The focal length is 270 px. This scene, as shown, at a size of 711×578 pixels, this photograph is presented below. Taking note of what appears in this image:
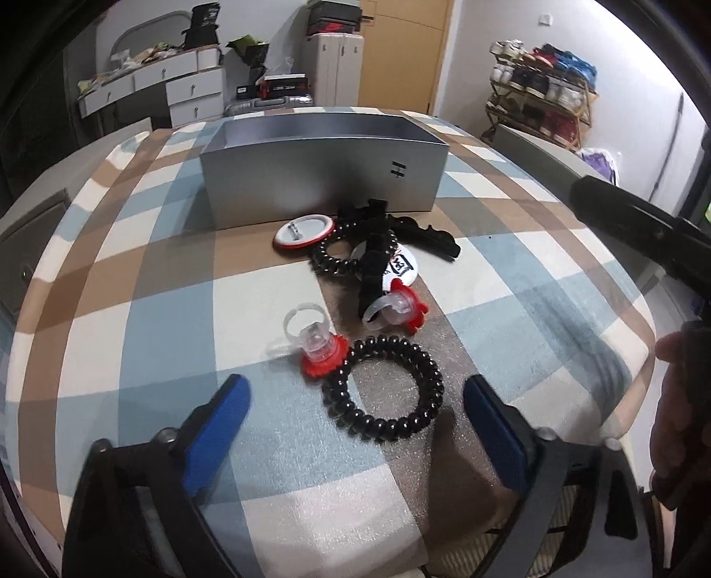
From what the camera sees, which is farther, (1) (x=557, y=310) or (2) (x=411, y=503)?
(1) (x=557, y=310)

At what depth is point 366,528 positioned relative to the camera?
8.1 centimetres

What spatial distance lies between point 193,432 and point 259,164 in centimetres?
15.9

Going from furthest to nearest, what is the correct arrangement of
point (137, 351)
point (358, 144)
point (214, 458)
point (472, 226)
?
point (472, 226)
point (358, 144)
point (137, 351)
point (214, 458)

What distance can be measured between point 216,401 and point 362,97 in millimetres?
2410

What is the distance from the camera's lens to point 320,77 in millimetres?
1168

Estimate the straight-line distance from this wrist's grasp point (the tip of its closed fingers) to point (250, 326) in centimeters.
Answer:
6.0

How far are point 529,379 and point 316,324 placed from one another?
4.81 inches

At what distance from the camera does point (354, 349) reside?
12.8 cm

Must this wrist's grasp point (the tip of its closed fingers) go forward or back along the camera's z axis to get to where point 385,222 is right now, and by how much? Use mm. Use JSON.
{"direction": "forward", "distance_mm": 33}

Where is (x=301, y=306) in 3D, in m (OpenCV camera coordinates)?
(-0.030, 0.001, 0.147)

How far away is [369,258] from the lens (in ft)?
0.466

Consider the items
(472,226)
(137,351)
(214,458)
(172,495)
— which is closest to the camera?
(172,495)

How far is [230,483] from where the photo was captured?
0.086 meters

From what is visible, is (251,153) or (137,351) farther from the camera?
(251,153)

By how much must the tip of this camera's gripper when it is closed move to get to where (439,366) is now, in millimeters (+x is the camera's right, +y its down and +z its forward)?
(42, -3, 1)

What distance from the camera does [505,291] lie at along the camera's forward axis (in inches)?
6.79

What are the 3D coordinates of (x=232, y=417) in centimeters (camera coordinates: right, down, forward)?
(-4.6, 4.2, 8.9)

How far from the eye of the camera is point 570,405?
0.389 feet

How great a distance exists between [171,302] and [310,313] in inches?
3.48

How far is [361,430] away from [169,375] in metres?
0.098

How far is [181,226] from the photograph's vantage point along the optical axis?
0.610 ft

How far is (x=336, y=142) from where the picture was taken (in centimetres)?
15.8

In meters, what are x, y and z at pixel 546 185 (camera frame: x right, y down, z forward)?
(0.351, -0.219, 0.379)

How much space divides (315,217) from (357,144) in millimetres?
60

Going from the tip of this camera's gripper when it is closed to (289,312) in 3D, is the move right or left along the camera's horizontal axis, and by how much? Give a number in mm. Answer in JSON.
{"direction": "left", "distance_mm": 36}
